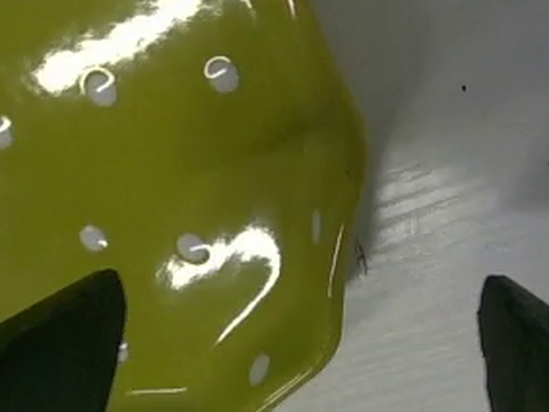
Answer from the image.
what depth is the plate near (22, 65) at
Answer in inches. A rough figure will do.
7 in.
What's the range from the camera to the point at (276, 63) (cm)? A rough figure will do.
15 cm.
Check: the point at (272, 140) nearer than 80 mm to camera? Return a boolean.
False
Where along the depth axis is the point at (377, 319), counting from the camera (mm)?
181 mm.
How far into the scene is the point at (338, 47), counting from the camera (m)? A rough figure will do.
0.15 m.
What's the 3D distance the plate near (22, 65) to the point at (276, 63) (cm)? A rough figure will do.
6 cm.
